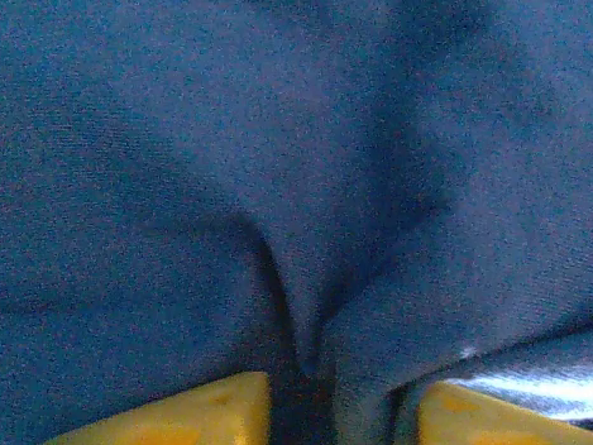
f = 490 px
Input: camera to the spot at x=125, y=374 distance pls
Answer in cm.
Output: Approx. 8.3cm
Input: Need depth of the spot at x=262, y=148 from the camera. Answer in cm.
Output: Approx. 9.2cm
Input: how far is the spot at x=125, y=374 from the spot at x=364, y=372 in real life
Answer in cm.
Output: Approx. 3.9cm
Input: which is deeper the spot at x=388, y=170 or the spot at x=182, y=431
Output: The spot at x=388, y=170
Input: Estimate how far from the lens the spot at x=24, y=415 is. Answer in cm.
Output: Approx. 8.1cm
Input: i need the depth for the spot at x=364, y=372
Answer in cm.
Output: Approx. 8.2cm
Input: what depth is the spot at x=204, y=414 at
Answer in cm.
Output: Approx. 7.5cm
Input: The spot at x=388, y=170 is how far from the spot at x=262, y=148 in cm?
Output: Approx. 2.4cm
